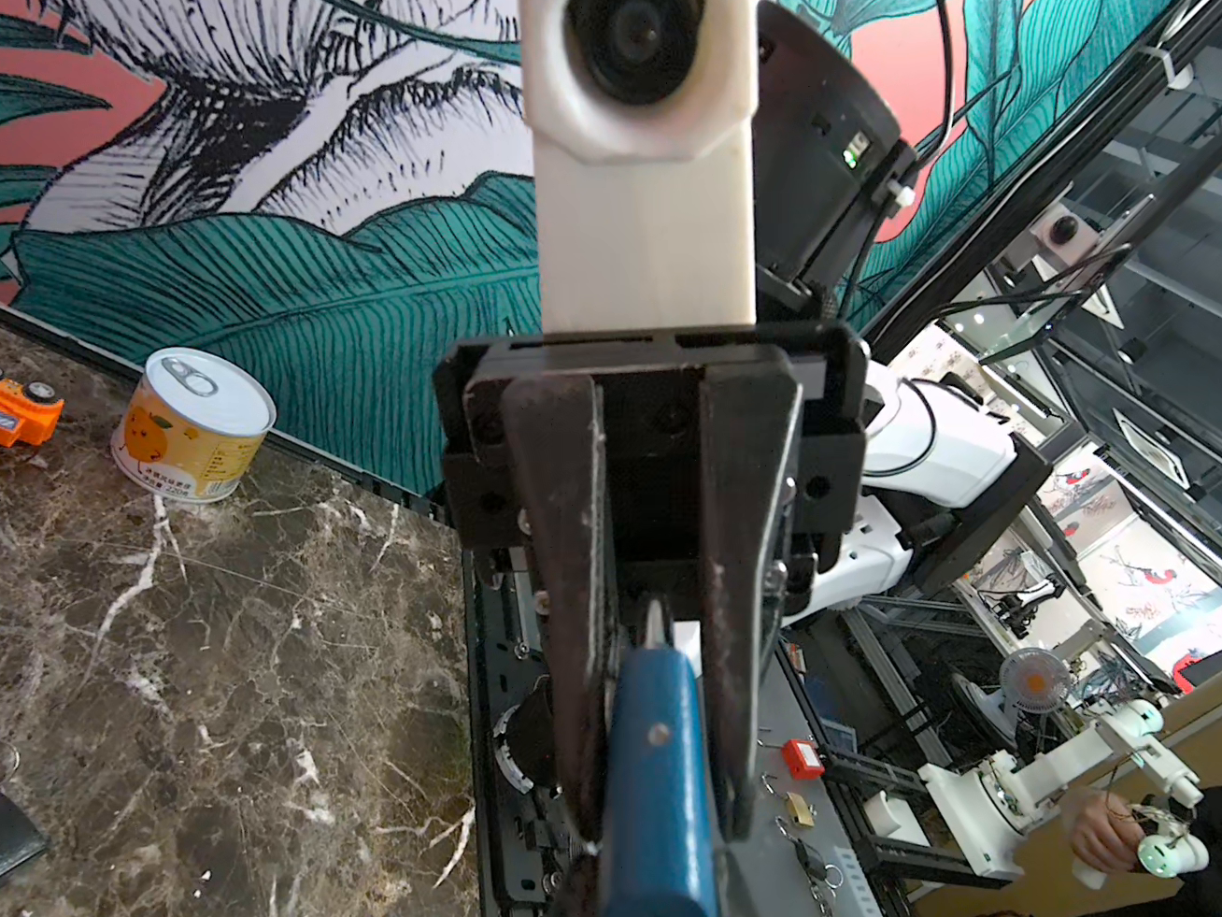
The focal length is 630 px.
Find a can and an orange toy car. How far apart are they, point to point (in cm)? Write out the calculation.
Can: pixel (199, 418), depth ≈ 39.2 cm
Orange toy car: pixel (19, 410), depth ≈ 35.6 cm
Offset in the image plane ≈ 7.7 cm
Depth offset = 39.2 - 35.6 = 3.6 cm
Total distance = √(offset in the image plane² + depth offset²) = √(7.7² + 3.6²) = 8.5 cm
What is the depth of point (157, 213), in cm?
46.6
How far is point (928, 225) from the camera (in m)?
0.642
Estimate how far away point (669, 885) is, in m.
0.063
